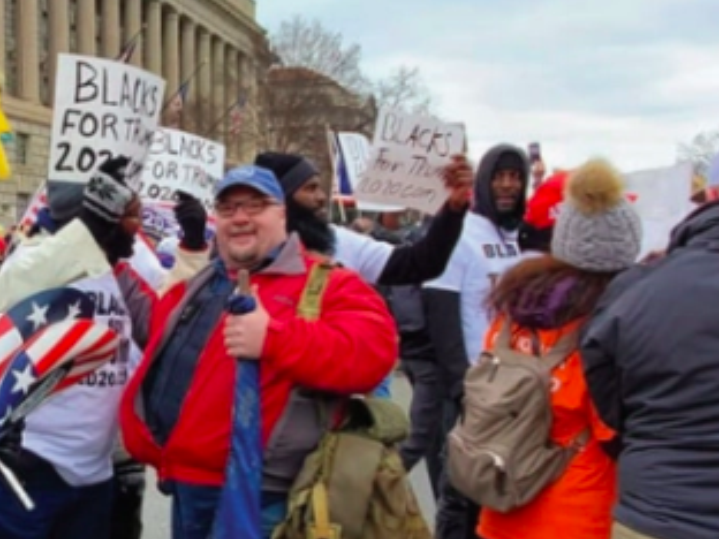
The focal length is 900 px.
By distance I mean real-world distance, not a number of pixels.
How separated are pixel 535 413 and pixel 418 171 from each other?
1845 mm

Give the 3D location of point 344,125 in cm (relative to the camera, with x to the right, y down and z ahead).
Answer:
(-85, -697, 4485)

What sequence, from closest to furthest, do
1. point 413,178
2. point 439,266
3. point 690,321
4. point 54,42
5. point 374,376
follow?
point 690,321 < point 374,376 < point 439,266 < point 413,178 < point 54,42

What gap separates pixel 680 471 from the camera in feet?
7.48

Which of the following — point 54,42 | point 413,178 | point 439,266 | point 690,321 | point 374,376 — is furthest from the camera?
point 54,42

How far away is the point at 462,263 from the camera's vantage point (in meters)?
5.15

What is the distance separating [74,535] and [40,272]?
0.96 meters

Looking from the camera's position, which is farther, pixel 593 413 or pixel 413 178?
pixel 413 178

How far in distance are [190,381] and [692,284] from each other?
1.46 m

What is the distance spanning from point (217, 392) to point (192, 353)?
176 millimetres

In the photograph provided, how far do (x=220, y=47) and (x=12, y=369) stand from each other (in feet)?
232

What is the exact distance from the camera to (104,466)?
3.18 meters

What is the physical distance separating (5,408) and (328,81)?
46907mm

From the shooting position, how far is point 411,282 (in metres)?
3.72

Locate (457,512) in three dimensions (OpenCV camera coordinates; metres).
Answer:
(0.47, 1.19, 4.41)

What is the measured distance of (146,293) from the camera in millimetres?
3691

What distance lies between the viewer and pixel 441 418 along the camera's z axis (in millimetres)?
5509

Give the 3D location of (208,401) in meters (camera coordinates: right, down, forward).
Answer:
(-0.47, 0.41, 2.73)

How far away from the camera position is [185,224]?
5082 millimetres

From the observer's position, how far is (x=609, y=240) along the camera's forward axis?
2.89 m

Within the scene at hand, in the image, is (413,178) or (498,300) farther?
(413,178)

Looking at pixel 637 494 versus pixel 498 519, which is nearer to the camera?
pixel 637 494

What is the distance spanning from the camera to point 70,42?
49.6m
